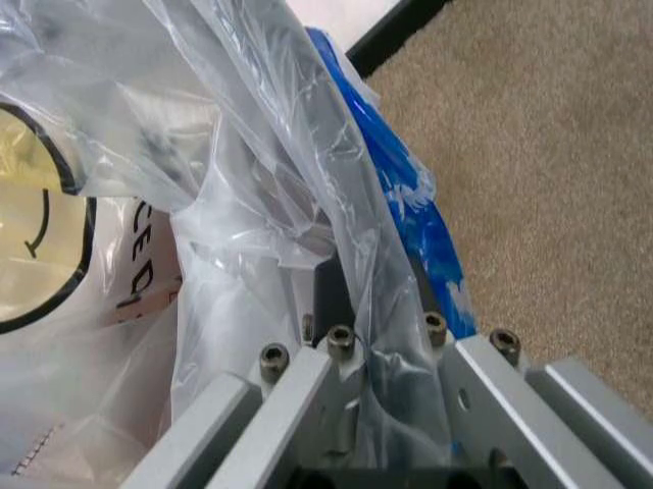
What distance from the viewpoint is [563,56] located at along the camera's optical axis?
368 mm

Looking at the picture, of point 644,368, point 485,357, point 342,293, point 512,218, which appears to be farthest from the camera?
point 512,218

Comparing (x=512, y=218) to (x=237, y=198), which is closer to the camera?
(x=237, y=198)

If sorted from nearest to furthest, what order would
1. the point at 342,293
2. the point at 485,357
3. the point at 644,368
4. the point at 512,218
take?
1. the point at 485,357
2. the point at 342,293
3. the point at 644,368
4. the point at 512,218

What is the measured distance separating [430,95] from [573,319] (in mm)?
260

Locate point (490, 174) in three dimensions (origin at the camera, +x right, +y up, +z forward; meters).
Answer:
(0.194, 0.062, 0.383)

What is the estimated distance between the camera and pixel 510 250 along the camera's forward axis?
0.353 metres

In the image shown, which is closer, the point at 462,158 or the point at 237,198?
the point at 237,198

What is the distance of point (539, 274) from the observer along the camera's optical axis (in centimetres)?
33.3

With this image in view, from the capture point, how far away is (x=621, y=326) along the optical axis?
0.293 meters

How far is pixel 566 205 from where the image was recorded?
33.7cm

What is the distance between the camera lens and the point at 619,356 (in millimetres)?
288

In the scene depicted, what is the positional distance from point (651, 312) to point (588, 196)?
9.4 centimetres

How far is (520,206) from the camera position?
359mm

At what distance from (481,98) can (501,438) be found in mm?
409

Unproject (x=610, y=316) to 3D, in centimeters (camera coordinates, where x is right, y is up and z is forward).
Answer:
(26.2, -4.8, 29.8)

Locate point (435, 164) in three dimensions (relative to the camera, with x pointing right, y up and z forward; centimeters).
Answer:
(14.2, 7.8, 42.0)

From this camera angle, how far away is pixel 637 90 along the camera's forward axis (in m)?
0.330

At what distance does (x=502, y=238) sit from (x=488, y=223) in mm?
20

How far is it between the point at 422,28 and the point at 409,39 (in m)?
0.020

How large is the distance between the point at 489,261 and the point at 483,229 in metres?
0.029

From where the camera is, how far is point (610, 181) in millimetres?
324
